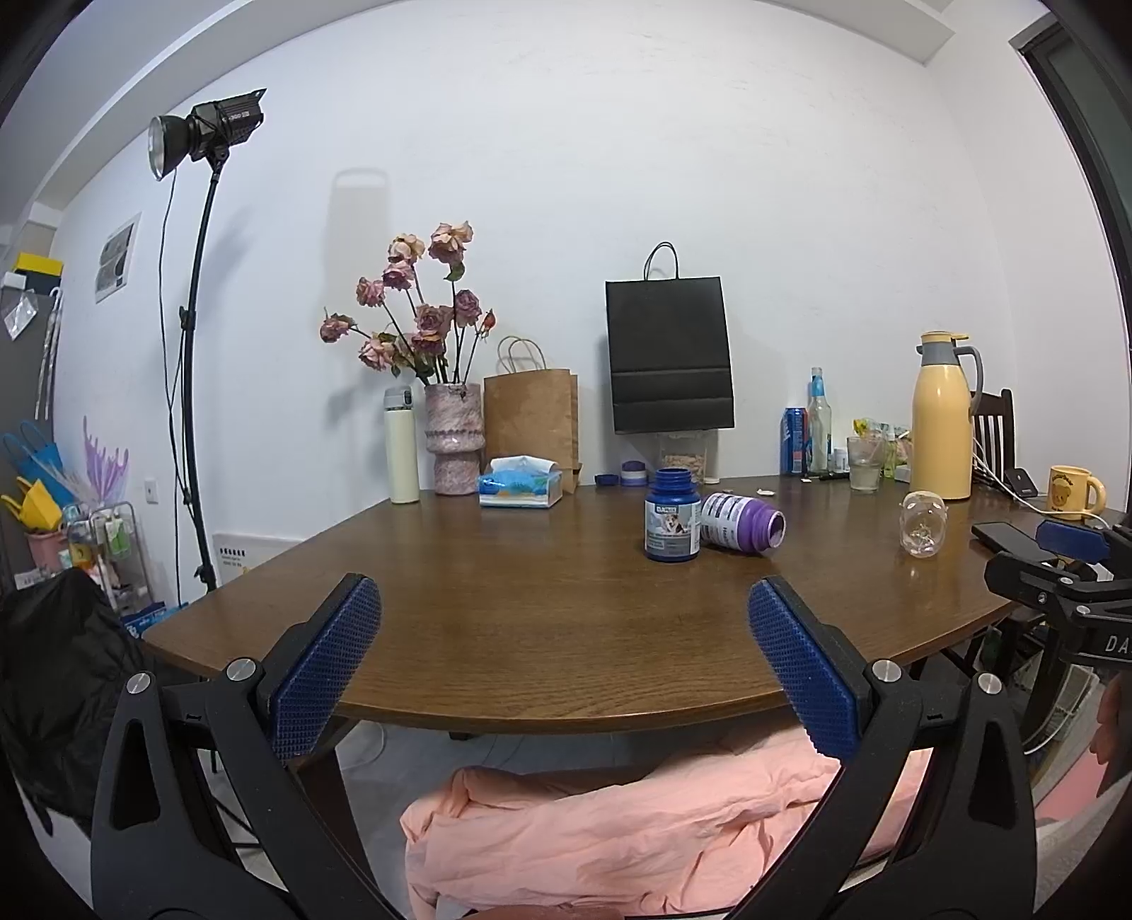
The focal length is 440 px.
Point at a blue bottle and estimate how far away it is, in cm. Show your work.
Location: (673, 499)
Opposite edges: (644, 514), (700, 514)
Size in the image = 700 - 644 = 56 px
Actual size ≈ 6.0 cm
Depth = focal length · actual size / size in the image = 440 · 6.0 / 56 = 47.1 cm
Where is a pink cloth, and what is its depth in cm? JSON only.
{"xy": [627, 816], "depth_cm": 18.4}
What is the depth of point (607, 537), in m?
0.562
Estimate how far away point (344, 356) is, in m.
0.977
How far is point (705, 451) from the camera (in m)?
0.980
